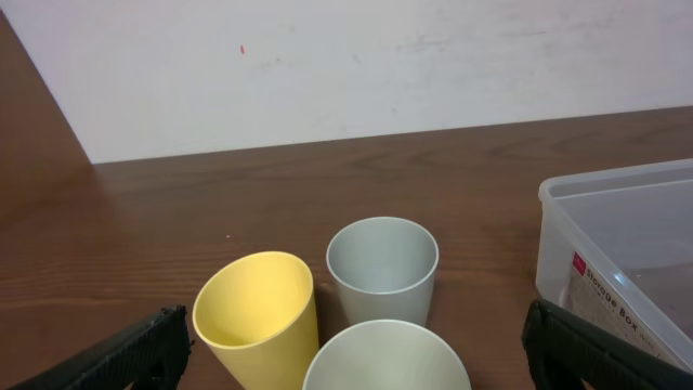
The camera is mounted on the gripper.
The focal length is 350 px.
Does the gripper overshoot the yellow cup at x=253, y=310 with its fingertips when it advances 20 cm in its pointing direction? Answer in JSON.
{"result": true}
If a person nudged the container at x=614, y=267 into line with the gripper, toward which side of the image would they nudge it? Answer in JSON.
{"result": "left"}
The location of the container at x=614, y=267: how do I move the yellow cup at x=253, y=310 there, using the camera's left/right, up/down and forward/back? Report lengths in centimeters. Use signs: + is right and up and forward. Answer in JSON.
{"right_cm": 22.0, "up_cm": 4.8, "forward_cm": -7.7}
